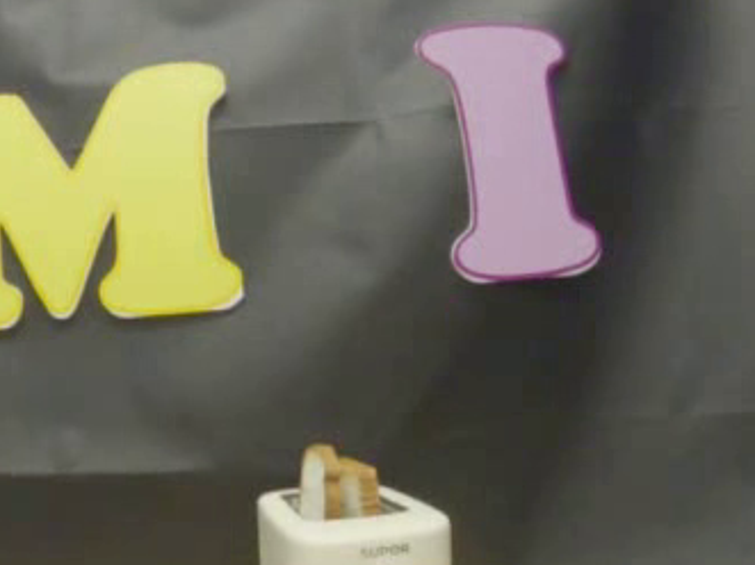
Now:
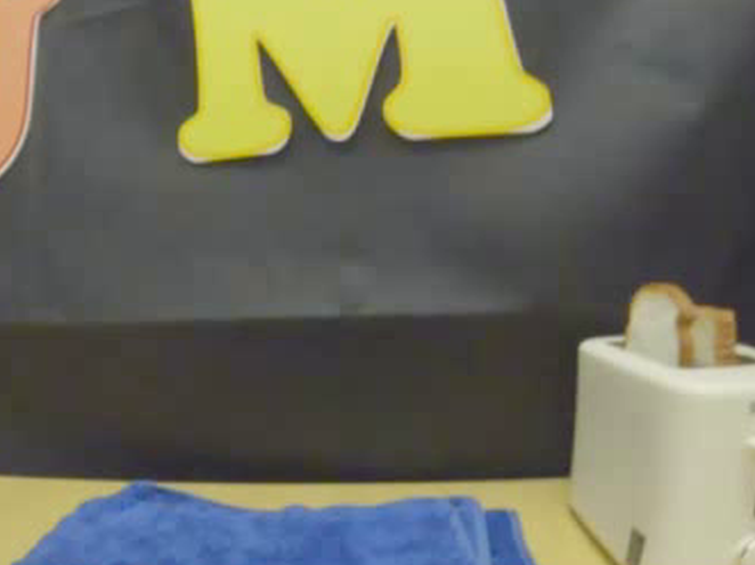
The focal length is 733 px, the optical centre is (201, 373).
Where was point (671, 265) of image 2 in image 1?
[344, 424]
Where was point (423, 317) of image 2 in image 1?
[123, 471]
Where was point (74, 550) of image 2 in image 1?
out of view
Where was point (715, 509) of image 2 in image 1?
out of view
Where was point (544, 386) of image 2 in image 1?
[234, 528]
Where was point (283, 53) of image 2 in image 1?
[20, 236]
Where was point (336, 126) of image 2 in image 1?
[59, 305]
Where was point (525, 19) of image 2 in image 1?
[229, 202]
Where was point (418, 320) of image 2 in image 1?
[119, 473]
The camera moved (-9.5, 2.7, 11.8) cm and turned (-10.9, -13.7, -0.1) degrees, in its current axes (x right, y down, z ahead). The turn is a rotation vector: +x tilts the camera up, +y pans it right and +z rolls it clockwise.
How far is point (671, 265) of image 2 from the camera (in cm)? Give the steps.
Same point in image 1: (344, 424)
Lens distortion: too large to triangulate
Depth by eye ≈ 53.1 cm
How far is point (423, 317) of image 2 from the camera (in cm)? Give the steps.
Same point in image 1: (123, 471)
Lens distortion: too large to triangulate
Depth by eye ≈ 62.0 cm
